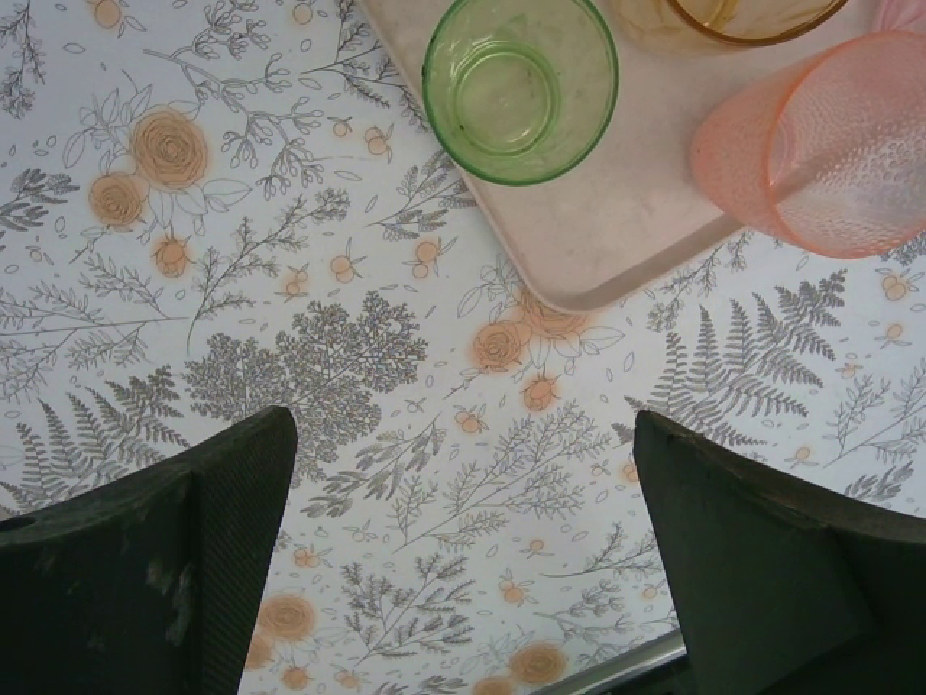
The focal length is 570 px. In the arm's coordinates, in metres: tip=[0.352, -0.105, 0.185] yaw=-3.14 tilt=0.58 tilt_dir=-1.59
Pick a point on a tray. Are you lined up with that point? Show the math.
Tray: pixel (589, 235)
Where the gripper would land: (461, 294)
Gap right in the image: about 0.069 m
Gap up in the image: about 0.033 m
Image right, in the arm's axes = (cos(yaw), sin(yaw)) = (cos(-3.14), sin(-3.14)) = (-1.000, -0.002)
Image up, in the arm's axes = (-sin(yaw), cos(yaw)) = (0.002, -1.000)
Move = gap right * image right + gap up * image up = 0.069 * (-1.000, -0.002) + 0.033 * (0.002, -1.000) = (-0.069, -0.033) m
Target = tip + move = (0.352, -0.105) + (-0.069, -0.033) = (0.283, -0.138) m
Distance to move = sqrt((-0.069)^2 + (-0.033)^2) = 0.076 m
Lined up (within 0.02 m)? 0.076 >= 0.02, so no
